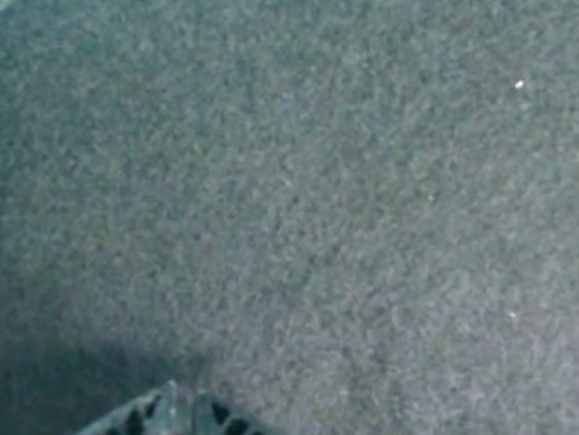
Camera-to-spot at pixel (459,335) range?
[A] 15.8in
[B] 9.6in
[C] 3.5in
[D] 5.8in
D

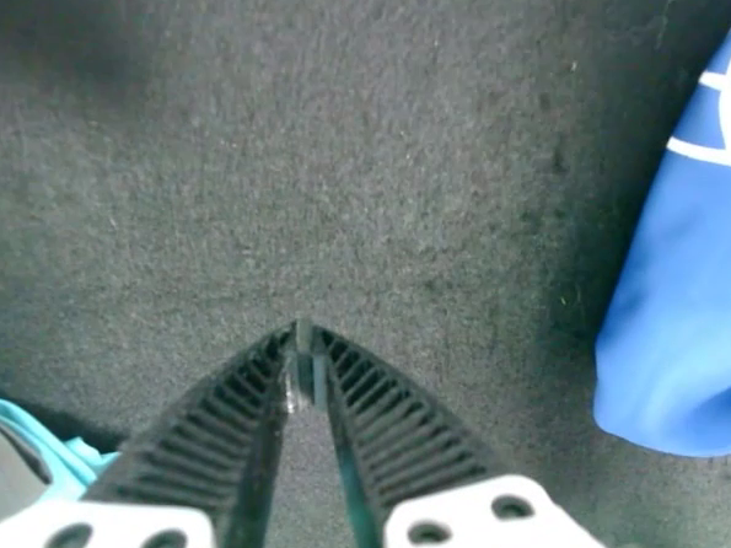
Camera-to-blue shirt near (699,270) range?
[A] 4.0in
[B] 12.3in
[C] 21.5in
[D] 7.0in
D

